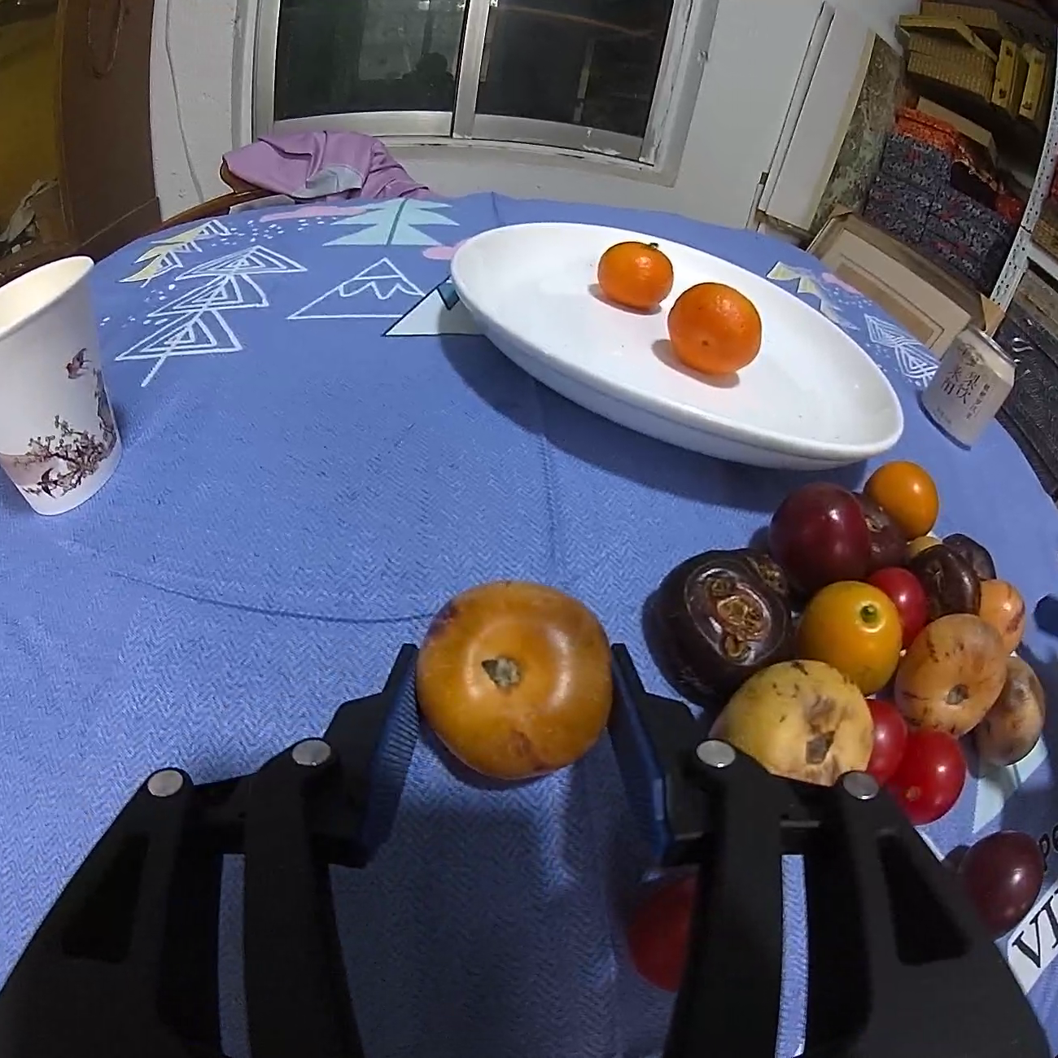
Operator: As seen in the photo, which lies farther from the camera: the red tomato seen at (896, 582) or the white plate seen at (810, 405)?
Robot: The white plate.
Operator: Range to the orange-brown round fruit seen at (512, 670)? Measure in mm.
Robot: 97 mm.
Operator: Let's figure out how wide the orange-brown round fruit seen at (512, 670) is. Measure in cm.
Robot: 4 cm.
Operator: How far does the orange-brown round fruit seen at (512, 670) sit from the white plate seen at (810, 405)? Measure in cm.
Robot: 24 cm.
